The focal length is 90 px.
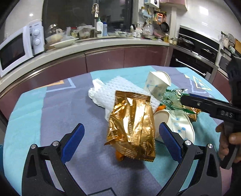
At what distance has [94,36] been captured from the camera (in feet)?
2.901

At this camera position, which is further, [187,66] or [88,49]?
[187,66]

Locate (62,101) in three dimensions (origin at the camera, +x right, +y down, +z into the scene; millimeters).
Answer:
(-159, 9, 212)

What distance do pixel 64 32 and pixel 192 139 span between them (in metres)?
1.251

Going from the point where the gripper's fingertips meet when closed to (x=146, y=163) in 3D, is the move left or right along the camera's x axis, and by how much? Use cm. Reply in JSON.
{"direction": "right", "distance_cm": 4.0}

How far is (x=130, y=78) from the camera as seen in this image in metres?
0.305

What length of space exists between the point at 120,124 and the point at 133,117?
20 millimetres

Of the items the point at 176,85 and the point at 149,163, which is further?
the point at 176,85

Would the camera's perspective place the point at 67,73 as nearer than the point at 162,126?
No

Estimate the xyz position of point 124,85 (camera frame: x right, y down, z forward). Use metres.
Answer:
(0.006, -0.028, 0.201)

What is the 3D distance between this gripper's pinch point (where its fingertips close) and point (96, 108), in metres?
0.096

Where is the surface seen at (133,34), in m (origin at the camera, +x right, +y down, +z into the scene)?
(0.192, -1.011, 1.208)

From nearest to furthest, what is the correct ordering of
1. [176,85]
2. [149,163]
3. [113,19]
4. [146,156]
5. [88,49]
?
1. [146,156]
2. [149,163]
3. [176,85]
4. [88,49]
5. [113,19]

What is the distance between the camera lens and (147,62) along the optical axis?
3.435 feet

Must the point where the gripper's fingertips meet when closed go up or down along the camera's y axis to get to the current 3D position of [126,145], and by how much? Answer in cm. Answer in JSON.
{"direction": "down", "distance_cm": 2.1}

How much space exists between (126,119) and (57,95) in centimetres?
22.7

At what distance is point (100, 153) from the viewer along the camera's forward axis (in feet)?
0.433

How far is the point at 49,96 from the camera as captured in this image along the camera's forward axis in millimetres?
219

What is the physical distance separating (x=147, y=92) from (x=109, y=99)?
8.0cm

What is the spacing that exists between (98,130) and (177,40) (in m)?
2.008

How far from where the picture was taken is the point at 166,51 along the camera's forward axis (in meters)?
1.302

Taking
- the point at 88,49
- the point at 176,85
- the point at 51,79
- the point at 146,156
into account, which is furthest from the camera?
the point at 88,49

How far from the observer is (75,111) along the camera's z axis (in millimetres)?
194

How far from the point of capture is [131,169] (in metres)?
0.113

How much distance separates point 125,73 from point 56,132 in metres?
0.289

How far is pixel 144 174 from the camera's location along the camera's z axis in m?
0.105

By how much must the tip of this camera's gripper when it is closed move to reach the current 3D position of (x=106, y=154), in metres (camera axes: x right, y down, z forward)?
(-0.024, 0.058, 0.001)
